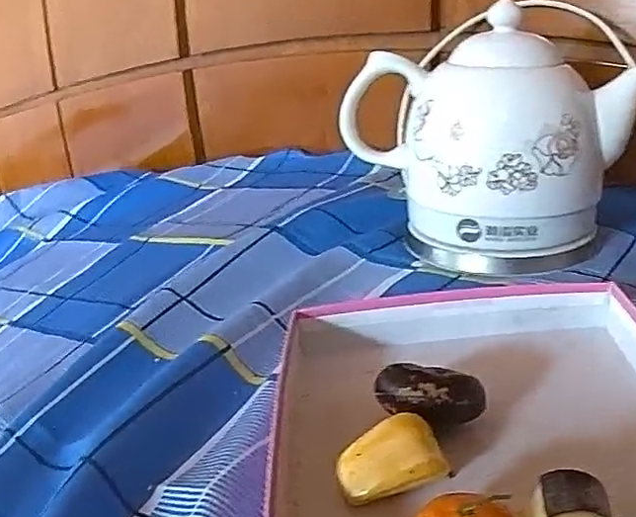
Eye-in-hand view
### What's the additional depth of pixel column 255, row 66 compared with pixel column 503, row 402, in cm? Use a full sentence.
The depth gap between pixel column 503, row 402 and the farther pixel column 255, row 66 is 48.9 centimeters.

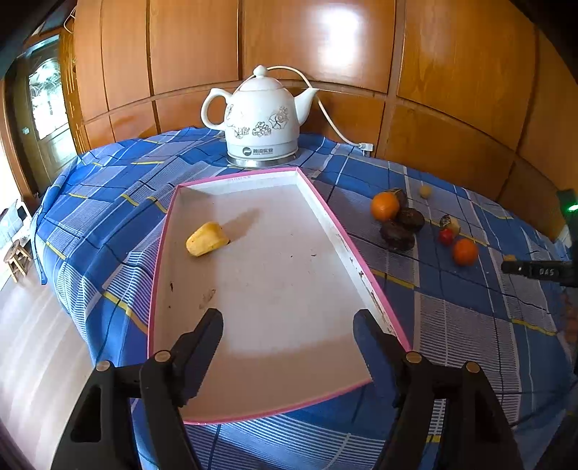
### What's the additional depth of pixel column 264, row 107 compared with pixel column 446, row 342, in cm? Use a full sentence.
The depth gap between pixel column 446, row 342 and the farther pixel column 264, row 107 is 15.7 centimeters.

